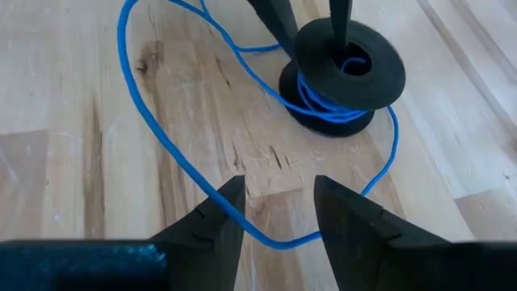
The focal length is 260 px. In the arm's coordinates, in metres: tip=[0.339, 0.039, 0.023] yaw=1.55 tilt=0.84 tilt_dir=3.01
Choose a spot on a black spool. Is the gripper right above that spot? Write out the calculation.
Black spool: pixel (343, 77)
Where the gripper would land: (270, 205)
Offset right in the image ≈ 0.032 m
Offset up in the image ≈ 0.056 m
Image right, in the arm's axes = (cos(yaw), sin(yaw)) = (cos(1.55), sin(1.55)) = (0.021, 1.000)
Image up, in the arm's axes = (-sin(yaw), cos(yaw)) = (-1.000, 0.021)
Move = offset right × image right + offset up × image up = 0.032 × (0.021, 1.000) + 0.056 × (-1.000, 0.021) = (-0.055, 0.033) m
Goal = tip + move = (0.339, 0.039) + (-0.055, 0.033) = (0.284, 0.072) m
Distance to move = √((-0.055)² + 0.033²) = 0.064 m
Lined up (within 0.02 m)? 0.064 ≥ 0.02, so no
